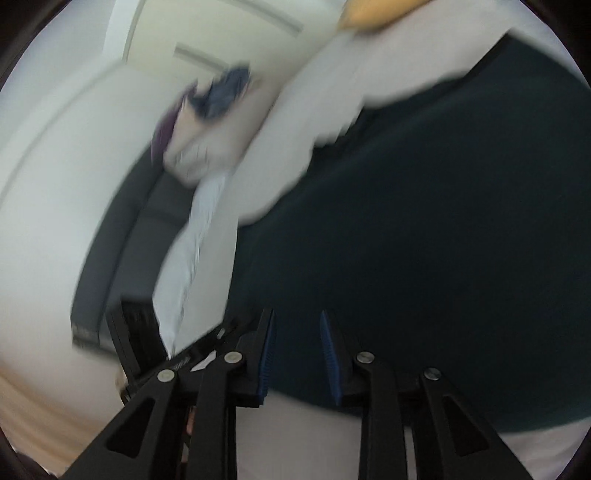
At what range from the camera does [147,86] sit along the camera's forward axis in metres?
1.566

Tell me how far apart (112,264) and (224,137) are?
1.141 meters

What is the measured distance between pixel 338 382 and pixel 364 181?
18.2 cm

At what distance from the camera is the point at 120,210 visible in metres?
1.258

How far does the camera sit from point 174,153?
1151 millimetres

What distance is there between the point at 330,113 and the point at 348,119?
0.295 feet

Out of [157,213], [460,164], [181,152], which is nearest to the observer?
[460,164]

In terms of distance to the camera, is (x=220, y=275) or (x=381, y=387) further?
(x=220, y=275)

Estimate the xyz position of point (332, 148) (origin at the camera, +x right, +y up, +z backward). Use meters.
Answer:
(0.052, 0.145, -0.290)

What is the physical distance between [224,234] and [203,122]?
2.346 ft

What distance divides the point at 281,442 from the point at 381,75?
19.80 inches

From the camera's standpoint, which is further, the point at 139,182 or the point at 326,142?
the point at 139,182

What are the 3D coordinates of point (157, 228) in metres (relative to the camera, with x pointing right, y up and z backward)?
(-0.994, 0.176, -1.407)

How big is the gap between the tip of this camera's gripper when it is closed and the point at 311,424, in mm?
103

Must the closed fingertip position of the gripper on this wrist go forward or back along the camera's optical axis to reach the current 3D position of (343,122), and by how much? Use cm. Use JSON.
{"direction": "forward", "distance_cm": 17.3}

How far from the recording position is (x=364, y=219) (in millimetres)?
186

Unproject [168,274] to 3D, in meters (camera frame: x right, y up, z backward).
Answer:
(-0.676, -0.117, -1.068)

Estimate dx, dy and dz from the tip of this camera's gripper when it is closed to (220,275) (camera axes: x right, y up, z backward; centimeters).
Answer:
(-19.6, -2.2, -43.7)

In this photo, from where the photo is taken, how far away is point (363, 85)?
0.998ft

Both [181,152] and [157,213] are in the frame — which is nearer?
[181,152]

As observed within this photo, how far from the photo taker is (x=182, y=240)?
3.888 feet

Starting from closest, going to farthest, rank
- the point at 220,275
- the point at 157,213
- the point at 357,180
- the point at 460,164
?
1. the point at 460,164
2. the point at 357,180
3. the point at 220,275
4. the point at 157,213

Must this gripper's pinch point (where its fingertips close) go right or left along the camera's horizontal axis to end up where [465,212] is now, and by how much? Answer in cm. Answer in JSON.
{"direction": "right", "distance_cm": 11.1}

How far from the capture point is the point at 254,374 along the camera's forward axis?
0.239 feet

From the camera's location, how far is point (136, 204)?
52.49 inches

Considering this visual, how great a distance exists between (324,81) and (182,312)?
3.395ft

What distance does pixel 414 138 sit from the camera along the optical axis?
0.544ft
